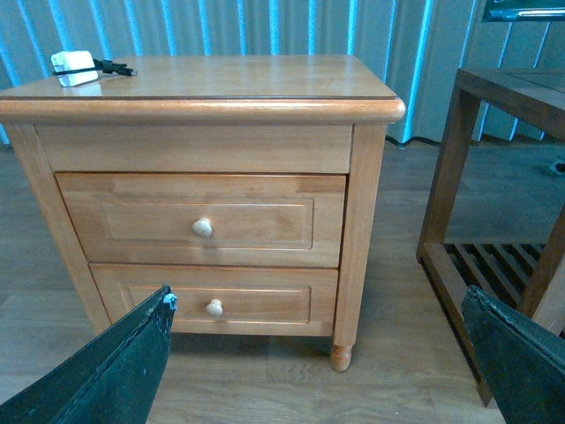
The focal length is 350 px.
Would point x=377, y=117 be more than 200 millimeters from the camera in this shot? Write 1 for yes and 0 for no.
1
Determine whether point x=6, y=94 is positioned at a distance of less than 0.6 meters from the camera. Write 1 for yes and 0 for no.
1
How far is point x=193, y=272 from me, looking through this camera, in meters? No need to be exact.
0.52 meters
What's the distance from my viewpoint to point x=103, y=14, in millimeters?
1350 millimeters
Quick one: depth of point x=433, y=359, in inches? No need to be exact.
26 inches
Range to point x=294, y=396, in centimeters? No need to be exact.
61 centimeters
